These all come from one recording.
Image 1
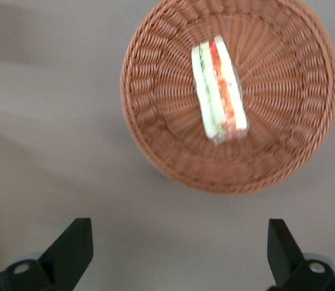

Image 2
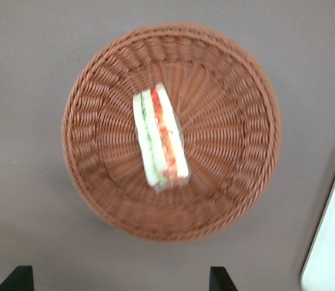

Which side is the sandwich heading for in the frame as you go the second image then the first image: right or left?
Right.

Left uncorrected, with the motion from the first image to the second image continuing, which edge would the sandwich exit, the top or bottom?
Bottom.

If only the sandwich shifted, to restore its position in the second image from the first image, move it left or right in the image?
Left.

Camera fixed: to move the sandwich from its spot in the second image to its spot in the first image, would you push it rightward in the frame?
Yes.

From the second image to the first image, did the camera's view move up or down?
Down.

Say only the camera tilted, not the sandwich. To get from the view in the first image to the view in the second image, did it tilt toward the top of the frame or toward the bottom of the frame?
Toward the top of the frame.

